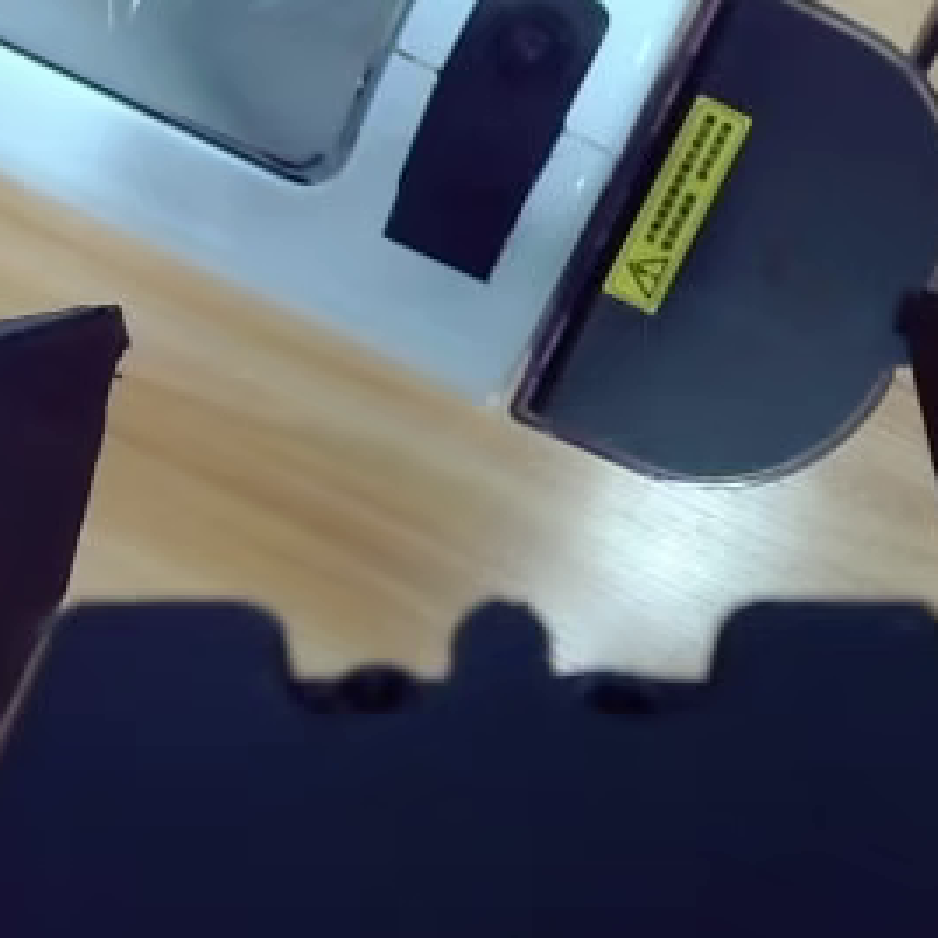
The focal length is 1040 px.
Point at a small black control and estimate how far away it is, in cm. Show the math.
Location: (530, 40)
Opposite edges: (435, 91), (552, 146)
Size in the image = sqrt((552 - 435)^2 + (146 - 91)^2) = 129 px
Real size ≈ 2.0 cm
Depth = focal length * real size / size in the image = 1040 * 2.0 / 129 = 16.1 cm
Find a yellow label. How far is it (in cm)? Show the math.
Location: (708, 138)
Opposite edges: (629, 301), (726, 107)
Size in the image = sqrt((726 - 629)^2 + (301 - 107)^2) = 217 px
Real size ≈ 4.4 cm
Depth = focal length * real size / size in the image = 1040 * 4.4 / 217 = 21.1 cm
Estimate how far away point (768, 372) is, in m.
0.219
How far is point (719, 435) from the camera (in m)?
0.221
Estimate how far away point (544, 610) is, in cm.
39.9
